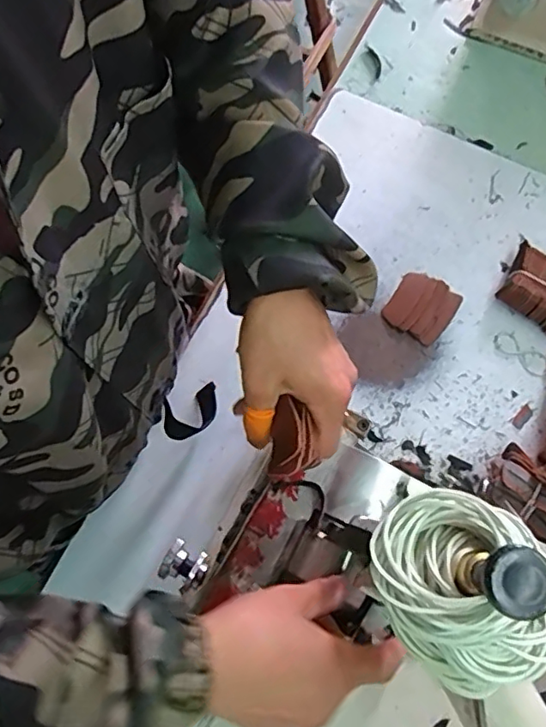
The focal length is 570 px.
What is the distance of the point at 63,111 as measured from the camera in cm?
26.5

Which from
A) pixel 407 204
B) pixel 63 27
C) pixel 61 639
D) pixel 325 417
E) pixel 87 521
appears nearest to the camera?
pixel 63 27

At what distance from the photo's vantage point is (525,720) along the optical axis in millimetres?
266

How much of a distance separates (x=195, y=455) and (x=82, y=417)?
224 millimetres

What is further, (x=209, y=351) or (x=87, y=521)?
(x=209, y=351)

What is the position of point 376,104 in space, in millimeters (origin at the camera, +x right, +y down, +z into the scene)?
(127, -318, 697)

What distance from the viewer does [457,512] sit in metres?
0.228

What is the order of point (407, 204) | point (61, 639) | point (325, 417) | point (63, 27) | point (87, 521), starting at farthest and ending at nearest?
point (407, 204)
point (87, 521)
point (325, 417)
point (61, 639)
point (63, 27)

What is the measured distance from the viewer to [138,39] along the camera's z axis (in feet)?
1.011

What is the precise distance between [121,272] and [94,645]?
209 millimetres

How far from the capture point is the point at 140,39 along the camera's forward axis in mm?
309

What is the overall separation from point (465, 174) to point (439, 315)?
0.192m

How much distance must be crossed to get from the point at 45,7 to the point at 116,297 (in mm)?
161

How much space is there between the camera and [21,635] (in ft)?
0.976

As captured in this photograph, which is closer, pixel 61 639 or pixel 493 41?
pixel 61 639

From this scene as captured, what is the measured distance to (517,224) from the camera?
2.141 feet

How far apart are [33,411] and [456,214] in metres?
0.530

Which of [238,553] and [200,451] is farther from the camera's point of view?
[200,451]

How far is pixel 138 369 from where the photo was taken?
409mm

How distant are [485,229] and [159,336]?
42.3cm

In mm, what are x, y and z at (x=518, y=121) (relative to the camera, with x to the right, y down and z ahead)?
(308, -303, 712)

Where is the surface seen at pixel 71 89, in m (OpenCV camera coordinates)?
(-0.094, -0.127, 0.264)

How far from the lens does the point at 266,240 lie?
1.103 ft
